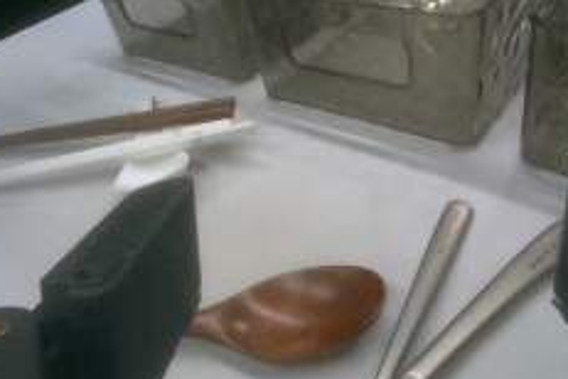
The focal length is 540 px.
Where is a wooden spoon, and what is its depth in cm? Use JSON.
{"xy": [298, 316], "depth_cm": 19.9}
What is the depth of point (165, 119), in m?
0.327
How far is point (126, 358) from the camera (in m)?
0.070
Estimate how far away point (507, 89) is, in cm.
29.9
